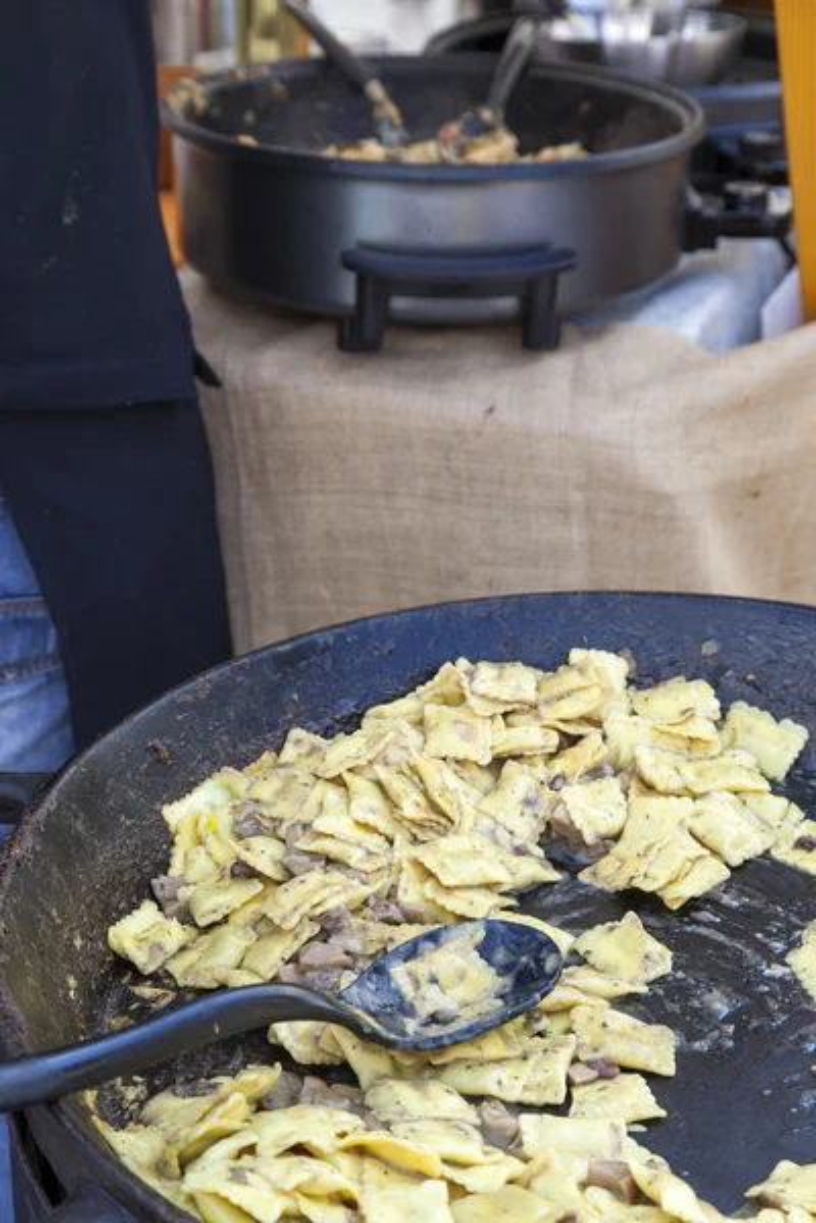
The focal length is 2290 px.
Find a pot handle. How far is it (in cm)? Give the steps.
Position in the image: (453, 284)
Edges: (358, 290), (574, 266)
Size in the image = √((574 - 358)² + (290 - 266)²) = 217 px
True size ≈ 15.4 cm
Distance from the camera = focal length · true size / size in the image = 2290 · 15.4 / 217 = 162.5 cm
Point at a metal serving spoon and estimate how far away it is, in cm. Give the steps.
Position in the image: (496, 94)
Edges: (447, 160), (539, 19)
Size in the image = √((539 - 447)² + (160 - 19)²) = 168 px
True size ≈ 13.8 cm
Distance from the camera = focal length · true size / size in the image = 2290 · 13.8 / 168 = 188.1 cm
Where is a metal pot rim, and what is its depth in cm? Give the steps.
Position in the image: (447, 172)
Edges: (166, 123), (704, 127)
Size in the image = √((704 - 166)² + (127 - 123)²) = 538 px
True size ≈ 39.9 cm
Distance from the camera = focal length · true size / size in the image = 2290 · 39.9 / 538 = 169.8 cm
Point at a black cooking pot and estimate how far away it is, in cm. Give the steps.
Position in the image: (435, 206)
Edges: (178, 190), (766, 231)
Size in the image = √((766 - 178)² + (231 - 190)²) = 589 px
True size ≈ 42.7 cm
Distance from the camera = focal length · true size / size in the image = 2290 · 42.7 / 589 = 166.0 cm
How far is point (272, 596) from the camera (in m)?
1.73
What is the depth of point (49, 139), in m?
1.47
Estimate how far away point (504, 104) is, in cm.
191.4
